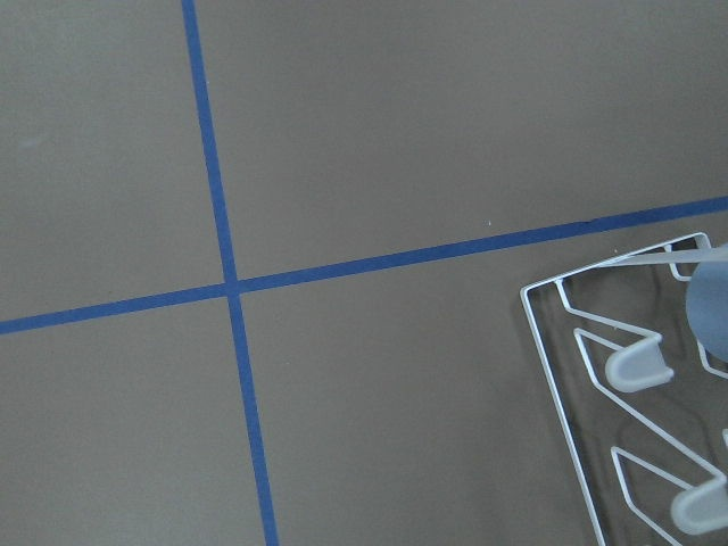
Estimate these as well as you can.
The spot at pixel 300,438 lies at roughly 15.8in from the camera.
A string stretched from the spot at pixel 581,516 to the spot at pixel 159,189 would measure 15.8in.
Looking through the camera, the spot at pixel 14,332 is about 16.6in away.
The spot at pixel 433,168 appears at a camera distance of 15.5in.
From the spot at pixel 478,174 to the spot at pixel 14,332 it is 15.2in.
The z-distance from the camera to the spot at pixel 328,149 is 15.7in.
